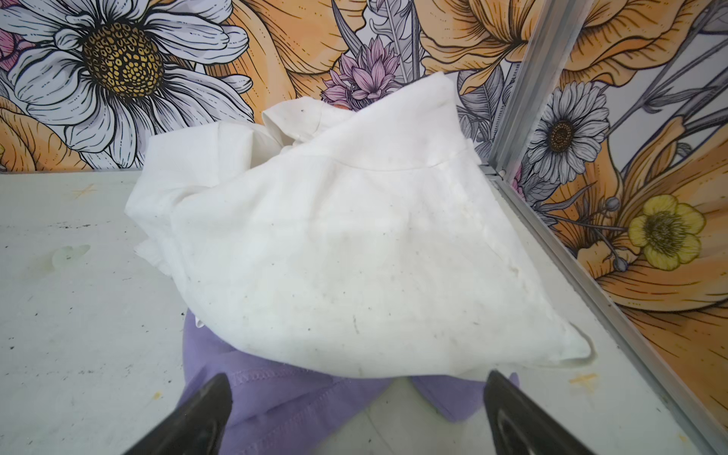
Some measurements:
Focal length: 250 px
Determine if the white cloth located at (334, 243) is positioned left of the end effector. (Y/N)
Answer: Y
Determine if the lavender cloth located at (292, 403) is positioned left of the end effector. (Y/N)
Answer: Y
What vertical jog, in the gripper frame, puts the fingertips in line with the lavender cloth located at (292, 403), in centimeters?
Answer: The up/down move of the end effector in its own frame that lines it up with the lavender cloth located at (292, 403) is 5.3 centimeters down.
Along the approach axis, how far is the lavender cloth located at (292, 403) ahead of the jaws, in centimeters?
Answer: The gripper's remaining advance to be level with the lavender cloth located at (292, 403) is 2.9 centimeters.
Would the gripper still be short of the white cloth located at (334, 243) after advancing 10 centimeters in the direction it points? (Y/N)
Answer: N
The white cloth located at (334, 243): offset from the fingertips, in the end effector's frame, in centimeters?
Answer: Using the gripper's own axes, the move from the fingertips to the white cloth located at (334, 243) is 1.1 centimeters left, 2.0 centimeters up and 6.9 centimeters forward.
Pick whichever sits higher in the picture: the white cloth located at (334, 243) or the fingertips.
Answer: In the picture, the white cloth located at (334, 243) appears higher than the fingertips.
